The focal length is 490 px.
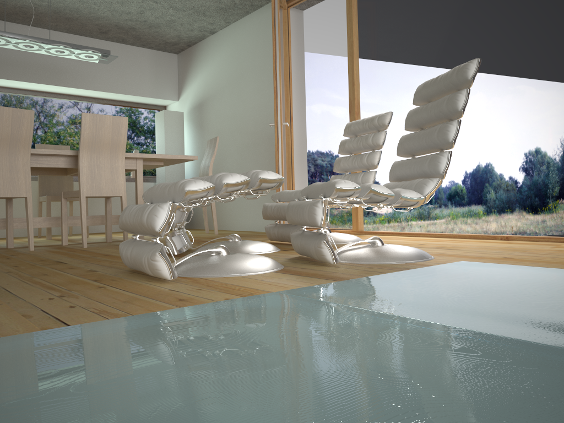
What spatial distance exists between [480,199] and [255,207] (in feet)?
8.43

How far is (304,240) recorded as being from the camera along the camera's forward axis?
2.40m

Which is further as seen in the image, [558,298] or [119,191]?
[119,191]

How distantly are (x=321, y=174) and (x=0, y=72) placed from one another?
15010 millimetres

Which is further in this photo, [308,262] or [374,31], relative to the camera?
[374,31]

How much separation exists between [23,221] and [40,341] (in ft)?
11.6

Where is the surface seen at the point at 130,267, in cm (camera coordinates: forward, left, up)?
(211, 66, -31)

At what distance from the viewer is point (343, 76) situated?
20264 mm

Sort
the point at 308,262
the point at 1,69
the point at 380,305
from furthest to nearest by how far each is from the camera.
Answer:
the point at 1,69
the point at 308,262
the point at 380,305

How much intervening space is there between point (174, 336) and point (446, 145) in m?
1.75

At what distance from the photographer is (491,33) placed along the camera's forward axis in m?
3.47

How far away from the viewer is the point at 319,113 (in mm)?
19738

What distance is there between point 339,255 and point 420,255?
0.38 m

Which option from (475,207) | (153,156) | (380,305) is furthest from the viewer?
(153,156)

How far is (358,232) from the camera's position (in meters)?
4.43

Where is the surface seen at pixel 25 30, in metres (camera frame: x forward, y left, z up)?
(5.66, 2.97, 1.94)

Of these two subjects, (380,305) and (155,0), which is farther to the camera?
(155,0)

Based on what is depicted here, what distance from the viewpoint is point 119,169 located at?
12.8ft

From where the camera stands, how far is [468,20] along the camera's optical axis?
3598 mm

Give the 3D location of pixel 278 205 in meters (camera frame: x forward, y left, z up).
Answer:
(3.48, 0.02, -0.06)

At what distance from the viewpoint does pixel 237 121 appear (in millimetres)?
5720

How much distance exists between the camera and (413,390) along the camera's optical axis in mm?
720

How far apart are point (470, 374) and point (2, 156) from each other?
354cm
